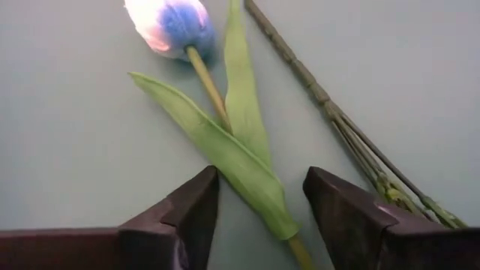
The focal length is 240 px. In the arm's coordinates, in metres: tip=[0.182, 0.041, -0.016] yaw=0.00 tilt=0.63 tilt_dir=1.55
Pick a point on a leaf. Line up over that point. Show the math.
Leaf: at (225, 151)
Spot straight below the gripper: (264, 179)
Error right in the picture ~ -0.017 m
Error up in the picture ~ 0.011 m
Picture right, in the arm's axes = (cos(yaw), sin(yaw)) = (cos(0.00), sin(0.00)) = (1.000, 0.000)
Picture up, in the arm's axes = (-sin(yaw), cos(yaw)) = (0.000, 1.000)
Move = error right * picture right + error up * picture up = -0.017 * (1.000, 0.000) + 0.011 * (0.000, 1.000) = (-0.017, 0.011) m
Target = tip + move = (0.182, 0.041) + (-0.017, 0.011) = (0.165, 0.052) m
Distance to move = sqrt((-0.017)**2 + 0.011**2) = 0.02025 m
Lined up before moving (within 0.02 m)? 0.02025 >= 0.02, so no
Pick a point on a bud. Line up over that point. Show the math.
Bud: at (169, 25)
Spot straight below the gripper: (264, 179)
Error right in the picture ~ -0.041 m
Error up in the picture ~ 0.063 m
Picture right, in the arm's axes = (cos(yaw), sin(yaw)) = (cos(0.00), sin(0.00)) = (1.000, 0.000)
Picture up, in the arm's axes = (-sin(yaw), cos(yaw)) = (0.000, 1.000)
Move = error right * picture right + error up * picture up = -0.041 * (1.000, 0.000) + 0.063 * (0.000, 1.000) = (-0.041, 0.063) m
Target = tip + move = (0.182, 0.041) + (-0.041, 0.063) = (0.141, 0.104) m
Distance to move = sqrt((-0.041)**2 + 0.063**2) = 0.075 m
Lined up before moving (within 0.02 m)? 0.075 >= 0.02, so no
